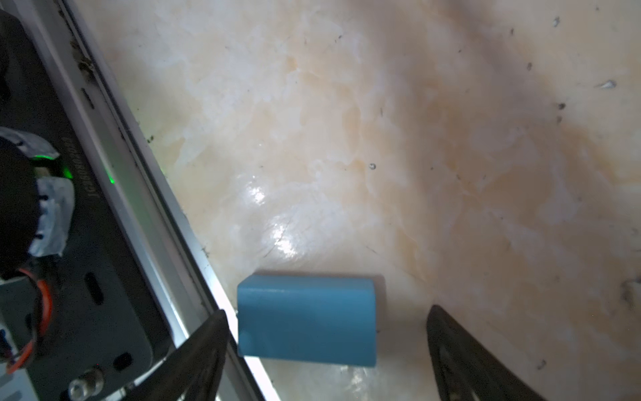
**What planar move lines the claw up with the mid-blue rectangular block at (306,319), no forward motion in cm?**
Needs 0.7cm left and 0.6cm up to point at the mid-blue rectangular block at (306,319).

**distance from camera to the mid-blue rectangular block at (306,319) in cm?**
I'd estimate 9.1cm.

